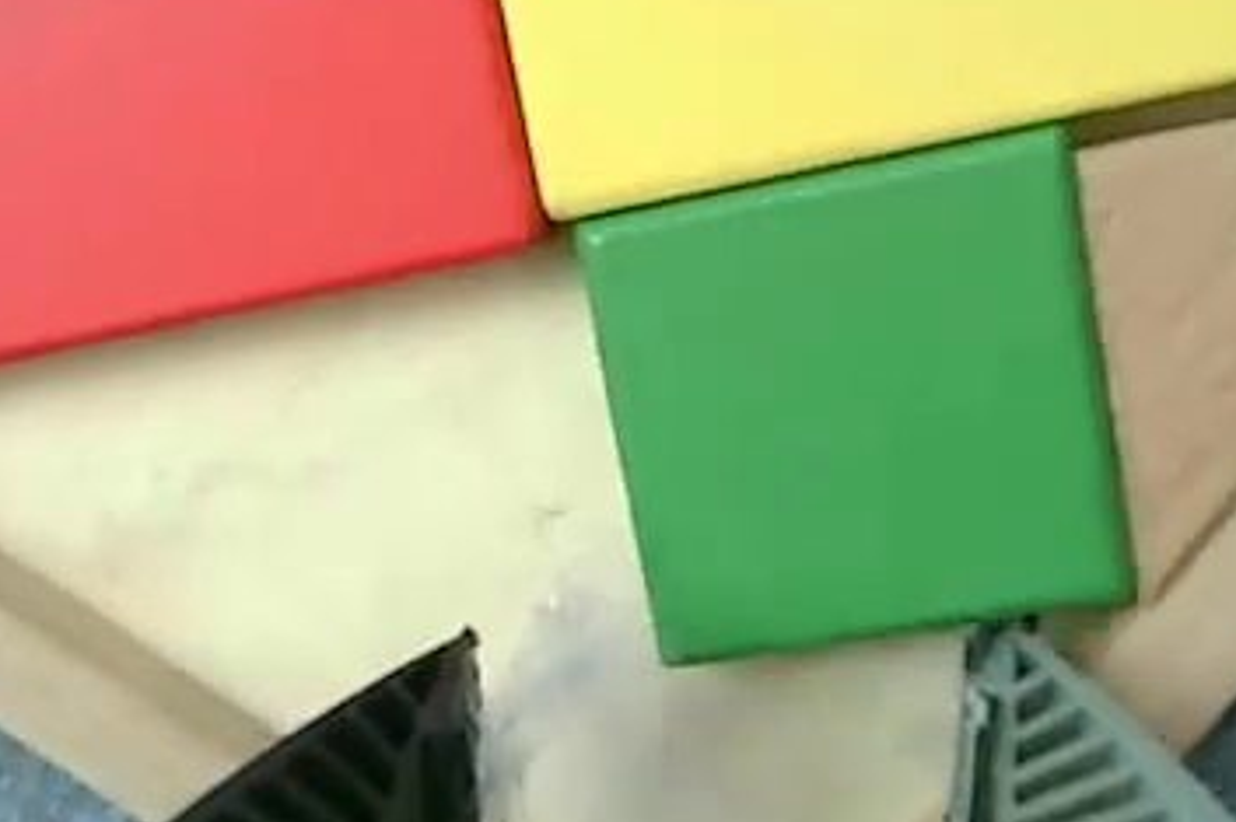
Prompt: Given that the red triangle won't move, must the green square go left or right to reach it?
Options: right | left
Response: left

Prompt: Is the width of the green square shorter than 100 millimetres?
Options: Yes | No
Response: Yes

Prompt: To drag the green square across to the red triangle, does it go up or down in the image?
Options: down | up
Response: up

